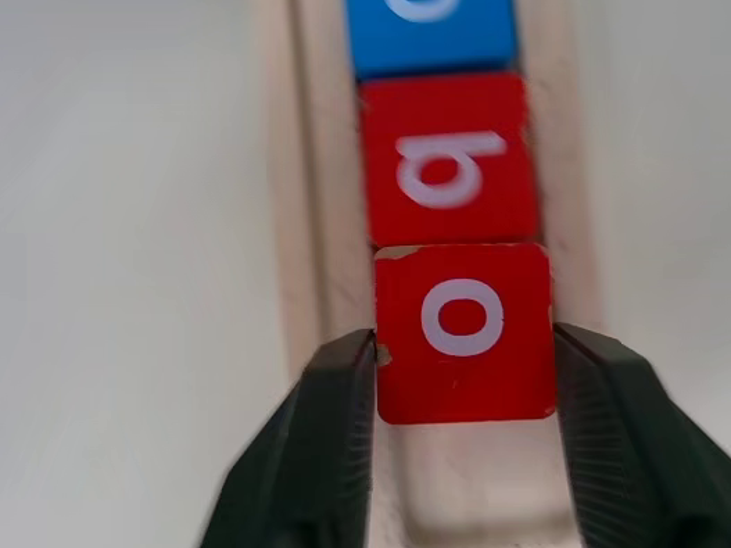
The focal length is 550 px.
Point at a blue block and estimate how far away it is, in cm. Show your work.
Pixel: (418, 18)
Edge pixels: (350, 23), (512, 9)
Size in the image = sqrt((512 - 350)^2 + (23 - 9)^2) = 163 px
Actual size ≈ 3.2 cm
Depth = focal length * actual size / size in the image = 550 * 3.2 / 163 = 10.8 cm
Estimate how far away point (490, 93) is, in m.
0.10
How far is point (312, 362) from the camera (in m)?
0.08
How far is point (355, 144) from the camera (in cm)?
11.5
